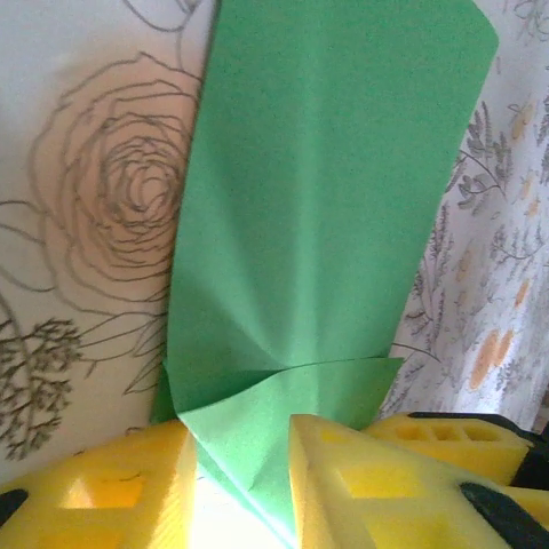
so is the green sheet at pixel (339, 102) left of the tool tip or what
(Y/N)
N
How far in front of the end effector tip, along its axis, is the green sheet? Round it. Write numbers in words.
three centimetres
